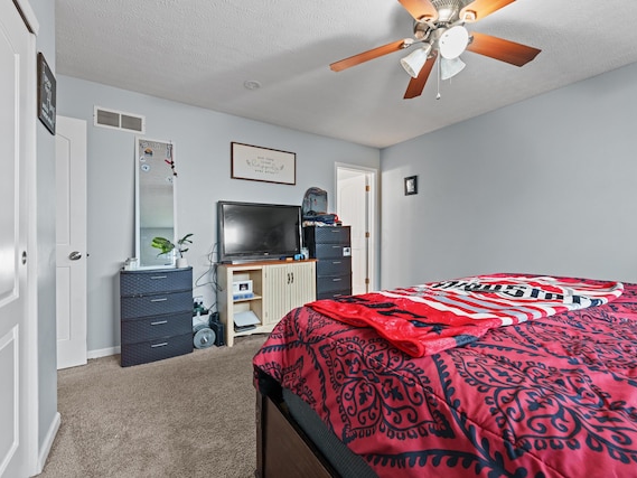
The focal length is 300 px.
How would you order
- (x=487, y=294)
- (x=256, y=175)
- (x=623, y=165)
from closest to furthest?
(x=487, y=294) → (x=623, y=165) → (x=256, y=175)

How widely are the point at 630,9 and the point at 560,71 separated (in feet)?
2.31

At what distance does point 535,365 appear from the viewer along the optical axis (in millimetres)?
685

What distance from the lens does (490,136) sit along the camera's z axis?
334cm

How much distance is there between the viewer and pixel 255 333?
10.6ft

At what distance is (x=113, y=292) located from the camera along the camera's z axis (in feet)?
9.21

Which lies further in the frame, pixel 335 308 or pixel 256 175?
pixel 256 175

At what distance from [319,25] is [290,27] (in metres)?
0.20

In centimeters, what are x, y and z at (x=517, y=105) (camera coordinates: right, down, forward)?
(206, -138, 311)

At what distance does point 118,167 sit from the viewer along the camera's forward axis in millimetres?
2811

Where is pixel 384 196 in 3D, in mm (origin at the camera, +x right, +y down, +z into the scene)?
(1034, -669, 4701)

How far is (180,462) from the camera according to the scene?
1443 millimetres

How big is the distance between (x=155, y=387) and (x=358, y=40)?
9.48 ft

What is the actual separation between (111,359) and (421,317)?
288 centimetres

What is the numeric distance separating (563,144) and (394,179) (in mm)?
2076

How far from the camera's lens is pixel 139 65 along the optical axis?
244 cm

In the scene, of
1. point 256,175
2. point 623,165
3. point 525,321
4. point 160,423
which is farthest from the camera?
point 256,175

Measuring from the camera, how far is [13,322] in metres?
1.21

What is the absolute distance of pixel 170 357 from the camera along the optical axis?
2.69m

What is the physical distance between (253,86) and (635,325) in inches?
118

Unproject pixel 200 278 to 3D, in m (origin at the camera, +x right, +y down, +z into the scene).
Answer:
(-1.27, 0.42, 3.22)

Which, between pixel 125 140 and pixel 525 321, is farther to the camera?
pixel 125 140

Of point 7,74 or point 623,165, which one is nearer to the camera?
point 7,74
